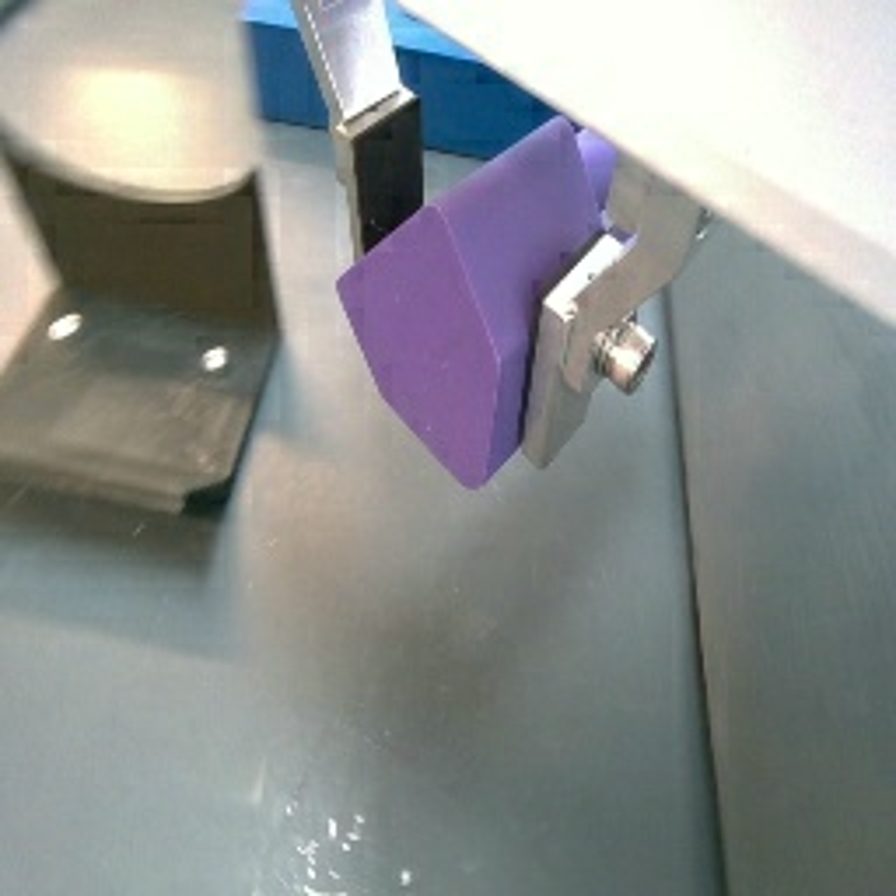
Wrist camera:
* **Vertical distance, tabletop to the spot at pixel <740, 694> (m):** 0.017
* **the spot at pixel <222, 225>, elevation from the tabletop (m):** 0.053
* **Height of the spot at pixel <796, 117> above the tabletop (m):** 0.185
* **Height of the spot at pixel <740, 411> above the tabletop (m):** 0.029
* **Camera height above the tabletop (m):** 0.210
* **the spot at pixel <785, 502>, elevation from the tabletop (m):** 0.037
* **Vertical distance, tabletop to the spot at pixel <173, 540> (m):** 0.000
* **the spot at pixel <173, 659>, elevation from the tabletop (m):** 0.000
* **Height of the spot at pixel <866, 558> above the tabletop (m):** 0.053
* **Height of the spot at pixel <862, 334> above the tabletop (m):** 0.066
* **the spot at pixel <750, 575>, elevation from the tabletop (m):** 0.024
